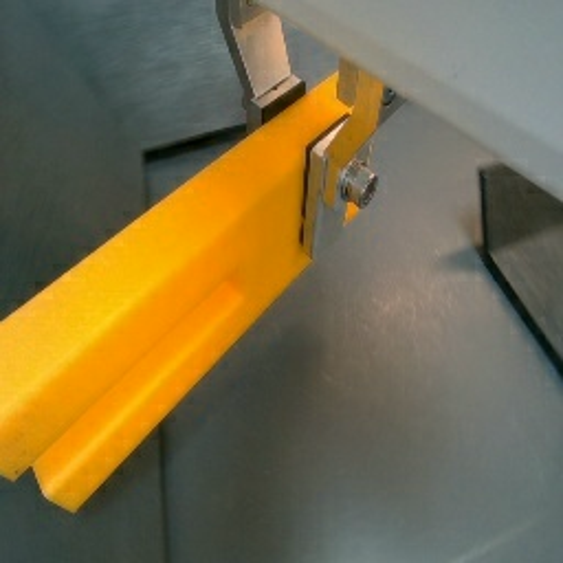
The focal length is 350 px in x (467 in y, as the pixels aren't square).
which is deeper point <214, 60> or point <482, 254>
Answer: point <214, 60>
Depth reading at point <522, 240> in m? Digits only.
Answer: 0.216
depth from camera for point <144, 108>
[m] Digits only.
Answer: 0.264
What is the true 3D distance from point <227, 335> to point <144, 108> in m? Digits only.
Answer: 0.202
Which one is closer to the lens, point <124, 482> or point <227, 335>, in this image?
Answer: point <227, 335>
What's the distance between point <124, 482> and point <522, 240> in m? Digits only.
Answer: 0.245
Quick check: how far is point <214, 60> from point <482, 254> in m? Digits only.
Answer: 0.223
